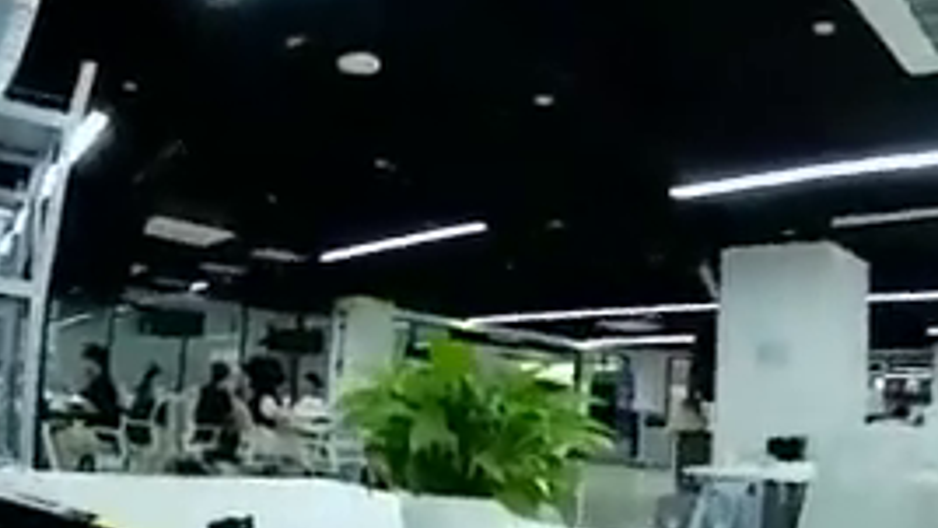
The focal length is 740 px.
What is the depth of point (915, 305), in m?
5.426
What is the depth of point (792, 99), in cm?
344.7
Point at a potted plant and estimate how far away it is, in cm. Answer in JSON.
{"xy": [474, 438], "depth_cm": 91.4}
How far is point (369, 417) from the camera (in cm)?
98.0
